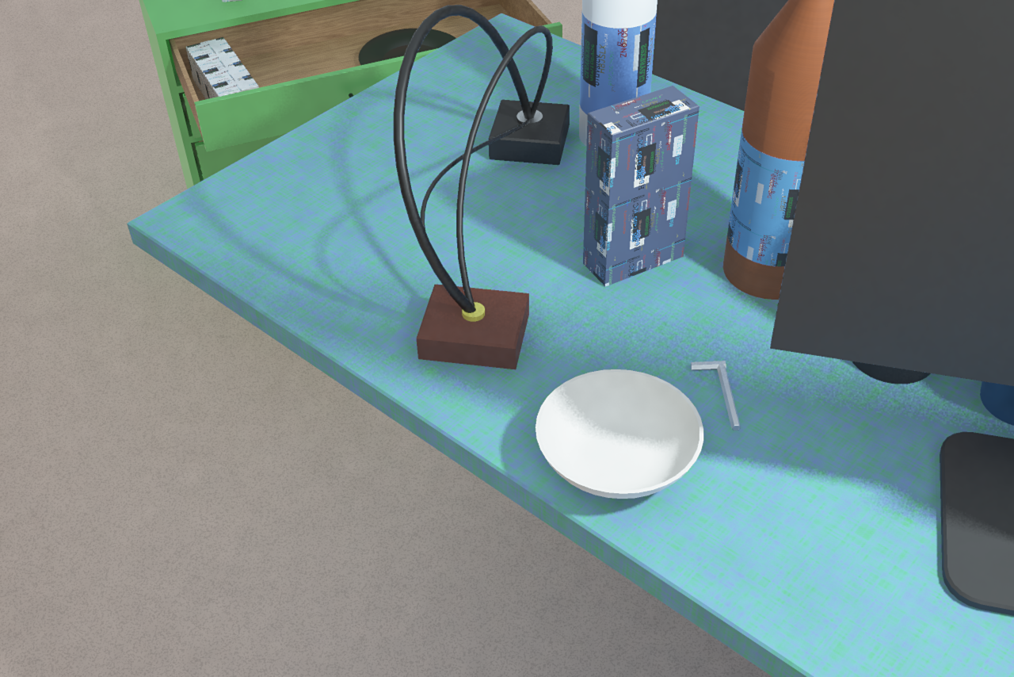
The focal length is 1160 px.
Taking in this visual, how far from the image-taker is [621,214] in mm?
1049

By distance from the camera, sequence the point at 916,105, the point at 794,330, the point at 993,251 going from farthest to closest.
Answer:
the point at 794,330, the point at 993,251, the point at 916,105

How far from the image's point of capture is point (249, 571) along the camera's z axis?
186.4 centimetres

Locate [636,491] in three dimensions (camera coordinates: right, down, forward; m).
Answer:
(0.098, 0.115, 0.872)

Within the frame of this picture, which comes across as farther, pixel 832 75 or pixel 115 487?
pixel 115 487

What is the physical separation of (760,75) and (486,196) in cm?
35.5

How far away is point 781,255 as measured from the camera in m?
1.046

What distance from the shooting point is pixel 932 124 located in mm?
675

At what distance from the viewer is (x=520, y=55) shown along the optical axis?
55.97 inches

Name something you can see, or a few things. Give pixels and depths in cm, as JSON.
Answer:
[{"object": "hex key", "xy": [724, 385], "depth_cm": 99.2}, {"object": "bowl", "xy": [619, 433], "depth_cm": 95.8}]

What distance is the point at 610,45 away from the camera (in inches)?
46.22

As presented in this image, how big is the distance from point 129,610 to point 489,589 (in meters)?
0.566

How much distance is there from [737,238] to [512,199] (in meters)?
0.255

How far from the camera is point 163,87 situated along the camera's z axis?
2.304 metres

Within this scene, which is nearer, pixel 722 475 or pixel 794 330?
pixel 794 330

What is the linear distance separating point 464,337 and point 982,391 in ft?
1.449

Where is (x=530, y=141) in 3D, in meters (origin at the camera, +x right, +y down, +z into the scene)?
(0.025, -0.210, 1.232)

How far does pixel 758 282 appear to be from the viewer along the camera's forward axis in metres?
1.073
